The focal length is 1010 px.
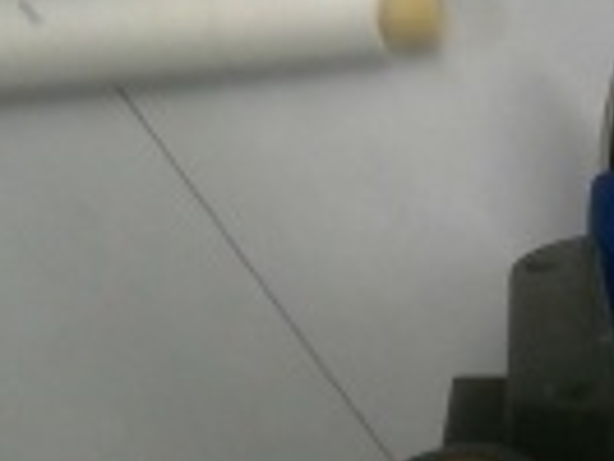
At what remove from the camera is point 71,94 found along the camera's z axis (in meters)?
0.15

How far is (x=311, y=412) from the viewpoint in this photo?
0.13 m

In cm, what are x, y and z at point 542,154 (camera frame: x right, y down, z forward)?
(3.1, -1.0, 12.9)

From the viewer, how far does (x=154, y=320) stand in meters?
0.14

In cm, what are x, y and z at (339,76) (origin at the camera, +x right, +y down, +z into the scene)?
(0.5, -2.1, 14.0)

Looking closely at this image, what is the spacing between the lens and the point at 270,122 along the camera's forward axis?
0.14 m

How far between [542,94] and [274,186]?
0.123 feet

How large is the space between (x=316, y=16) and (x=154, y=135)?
2.7cm

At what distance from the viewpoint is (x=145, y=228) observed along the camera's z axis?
141 millimetres

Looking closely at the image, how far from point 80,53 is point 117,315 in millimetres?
36

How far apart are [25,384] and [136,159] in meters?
0.03

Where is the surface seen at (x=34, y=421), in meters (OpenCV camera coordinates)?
(-0.033, 0.024, 0.137)

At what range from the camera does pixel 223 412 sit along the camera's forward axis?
0.13 meters

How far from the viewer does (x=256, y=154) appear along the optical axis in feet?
0.46

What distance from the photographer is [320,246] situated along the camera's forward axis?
13.3cm

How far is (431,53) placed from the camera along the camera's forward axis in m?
0.14

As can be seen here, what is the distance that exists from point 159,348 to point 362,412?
0.03 metres

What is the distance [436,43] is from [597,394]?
75mm
